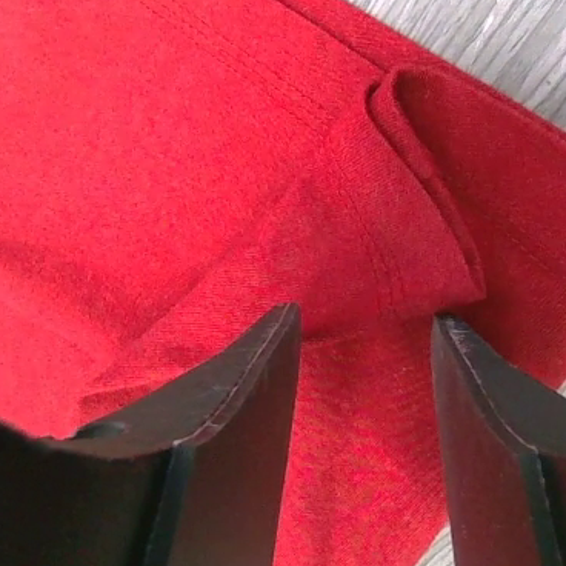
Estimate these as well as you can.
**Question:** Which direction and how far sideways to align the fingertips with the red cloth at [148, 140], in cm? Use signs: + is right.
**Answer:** -7.0

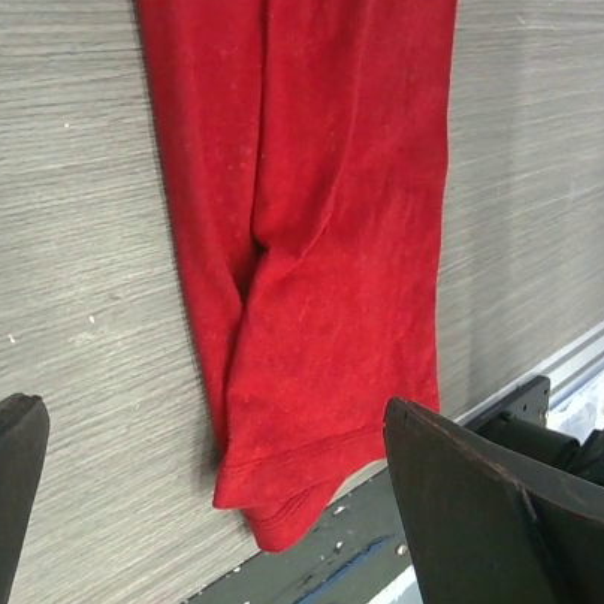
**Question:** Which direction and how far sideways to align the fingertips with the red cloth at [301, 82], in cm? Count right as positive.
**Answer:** 4.0

